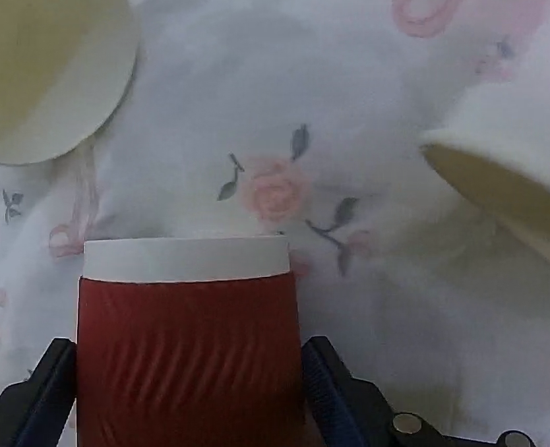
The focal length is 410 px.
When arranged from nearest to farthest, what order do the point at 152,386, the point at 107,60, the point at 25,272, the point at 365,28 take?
1. the point at 152,386
2. the point at 365,28
3. the point at 107,60
4. the point at 25,272

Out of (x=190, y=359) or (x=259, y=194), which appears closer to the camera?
(x=190, y=359)

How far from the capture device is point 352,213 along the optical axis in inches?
4.52

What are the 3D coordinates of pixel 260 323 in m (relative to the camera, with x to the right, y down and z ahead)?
(-0.003, 0.023, 0.092)

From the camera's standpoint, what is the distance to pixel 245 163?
125 millimetres

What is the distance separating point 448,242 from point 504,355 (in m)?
0.037

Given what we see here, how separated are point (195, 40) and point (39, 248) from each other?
121 millimetres

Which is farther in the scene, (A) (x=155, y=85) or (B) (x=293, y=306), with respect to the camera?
(A) (x=155, y=85)

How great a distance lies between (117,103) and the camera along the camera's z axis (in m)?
0.135

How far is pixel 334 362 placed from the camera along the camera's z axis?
9.9 cm

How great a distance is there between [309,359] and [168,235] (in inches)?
2.65

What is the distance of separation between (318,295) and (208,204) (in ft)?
0.150

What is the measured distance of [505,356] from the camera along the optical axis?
0.324 feet

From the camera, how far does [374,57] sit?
10.3 cm

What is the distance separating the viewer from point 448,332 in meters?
0.106

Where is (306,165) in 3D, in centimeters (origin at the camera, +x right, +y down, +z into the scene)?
(0.9, -1.7, 11.8)

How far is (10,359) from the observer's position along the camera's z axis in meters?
0.188
